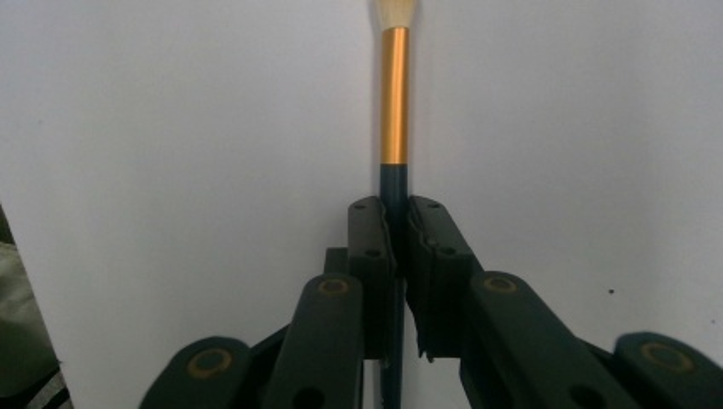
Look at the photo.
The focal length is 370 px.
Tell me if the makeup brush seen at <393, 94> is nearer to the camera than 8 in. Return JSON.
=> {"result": true}
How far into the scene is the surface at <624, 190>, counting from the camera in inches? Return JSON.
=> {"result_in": 4.4}
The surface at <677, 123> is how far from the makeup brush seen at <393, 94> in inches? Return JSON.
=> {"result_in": 3.4}
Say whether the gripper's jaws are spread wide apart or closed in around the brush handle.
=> Closed in around the handle
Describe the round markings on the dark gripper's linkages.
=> They are thin brownish-gold rings on the dark surface.
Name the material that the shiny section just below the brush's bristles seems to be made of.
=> Metal
